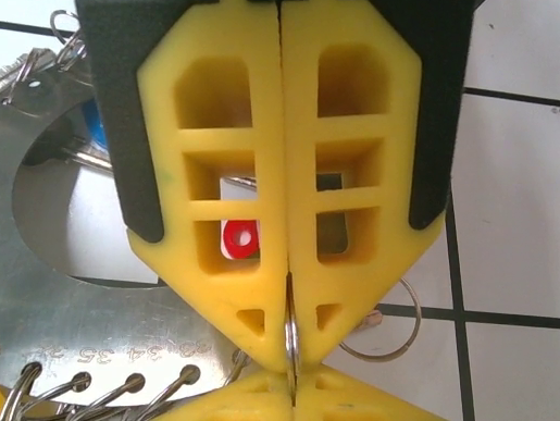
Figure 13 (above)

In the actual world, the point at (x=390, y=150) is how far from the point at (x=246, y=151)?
2.1 cm
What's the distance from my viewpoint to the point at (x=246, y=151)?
6.3 cm
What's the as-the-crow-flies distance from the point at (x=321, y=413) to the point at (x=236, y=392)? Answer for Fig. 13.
1.7 cm
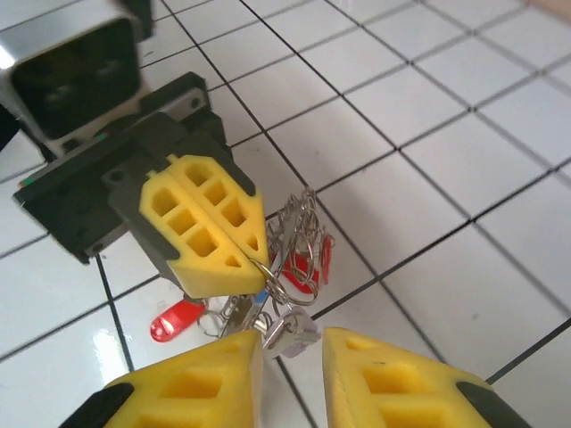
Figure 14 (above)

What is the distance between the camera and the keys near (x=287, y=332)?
15.5 cm
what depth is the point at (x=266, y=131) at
38.3 cm
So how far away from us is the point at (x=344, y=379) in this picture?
6.5 cm
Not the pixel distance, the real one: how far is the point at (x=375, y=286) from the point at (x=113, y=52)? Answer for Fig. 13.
5.3 cm
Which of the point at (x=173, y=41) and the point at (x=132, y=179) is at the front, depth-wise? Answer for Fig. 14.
The point at (x=132, y=179)
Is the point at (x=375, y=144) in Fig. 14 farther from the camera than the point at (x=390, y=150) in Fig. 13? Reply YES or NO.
YES
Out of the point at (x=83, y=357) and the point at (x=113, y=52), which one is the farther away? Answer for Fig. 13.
The point at (x=83, y=357)
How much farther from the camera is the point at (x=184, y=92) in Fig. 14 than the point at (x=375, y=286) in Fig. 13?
10.4 cm
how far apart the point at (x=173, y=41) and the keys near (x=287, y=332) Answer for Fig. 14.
47.7 cm
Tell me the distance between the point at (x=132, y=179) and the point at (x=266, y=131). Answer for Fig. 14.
25.4 cm
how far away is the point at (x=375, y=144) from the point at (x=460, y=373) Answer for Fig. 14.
31.6 cm
